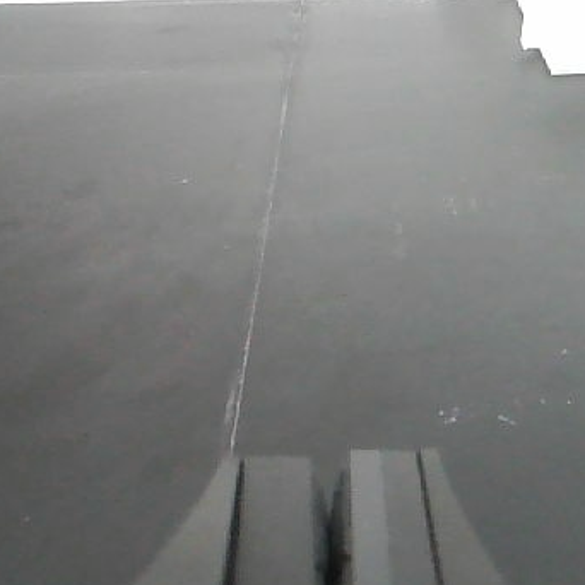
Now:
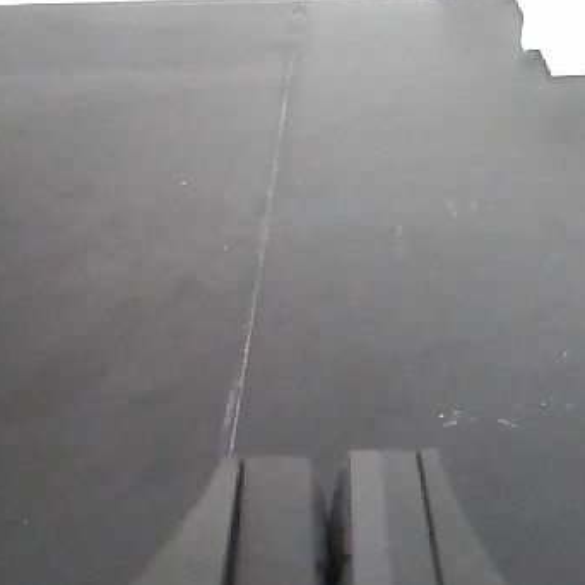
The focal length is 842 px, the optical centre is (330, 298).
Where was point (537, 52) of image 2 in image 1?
[537, 50]
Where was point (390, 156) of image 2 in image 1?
[390, 154]
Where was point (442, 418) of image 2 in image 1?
[441, 415]
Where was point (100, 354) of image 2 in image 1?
[100, 352]
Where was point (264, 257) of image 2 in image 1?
[264, 255]
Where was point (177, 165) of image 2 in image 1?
[177, 163]
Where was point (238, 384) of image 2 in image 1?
[238, 381]
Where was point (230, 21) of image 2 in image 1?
[230, 20]
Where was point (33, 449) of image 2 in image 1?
[34, 446]
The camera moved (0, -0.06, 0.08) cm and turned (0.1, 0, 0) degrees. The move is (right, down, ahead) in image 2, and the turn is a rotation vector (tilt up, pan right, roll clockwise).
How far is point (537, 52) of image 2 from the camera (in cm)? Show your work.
Same point in image 1: (537, 50)
Lens distortion: small
Without the rotation = (537, 50) rotated by (-0.1, 0, 0) degrees = (537, 52)
Shift in x = 537 - 537 = 0 px, too small to triangulate
Estimated depth ~ 60.8 cm
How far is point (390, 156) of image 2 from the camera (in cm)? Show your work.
Same point in image 1: (390, 154)
Lens distortion: small
Without the rotation = (390, 154) rotated by (-0.1, 0, 0) degrees = (390, 156)
Shift in x = 390 - 390 = 0 px, too small to triangulate
Estimated depth ~ 49.0 cm
